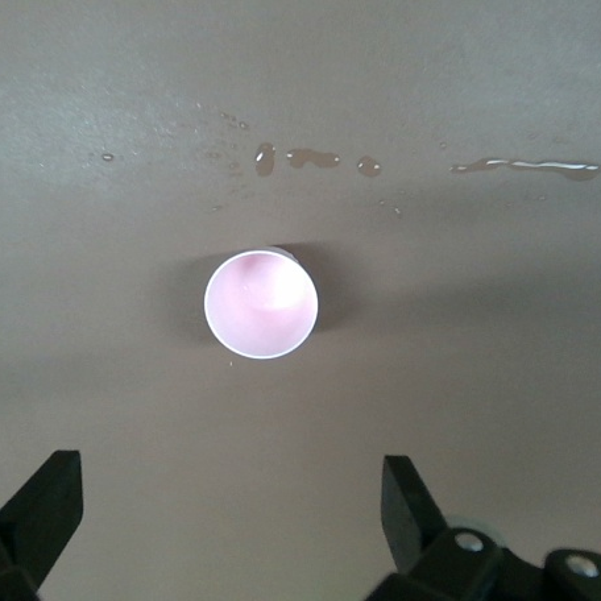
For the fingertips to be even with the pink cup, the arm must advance twenty-seven centimetres.
